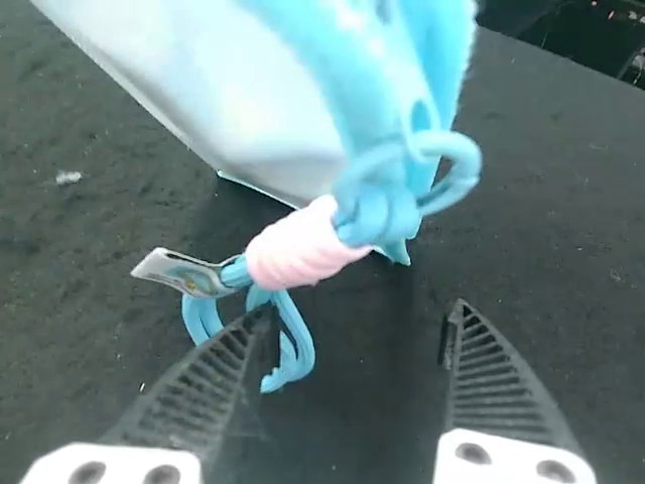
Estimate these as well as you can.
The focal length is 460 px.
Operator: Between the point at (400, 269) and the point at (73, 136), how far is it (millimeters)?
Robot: 198 millimeters.
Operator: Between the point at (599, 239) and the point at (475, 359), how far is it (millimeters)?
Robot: 196 millimeters.
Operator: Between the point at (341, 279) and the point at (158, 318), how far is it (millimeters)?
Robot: 86 millimeters.
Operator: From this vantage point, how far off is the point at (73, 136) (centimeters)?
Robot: 26.1 centimeters.
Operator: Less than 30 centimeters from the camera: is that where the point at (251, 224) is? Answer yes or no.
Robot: Yes.
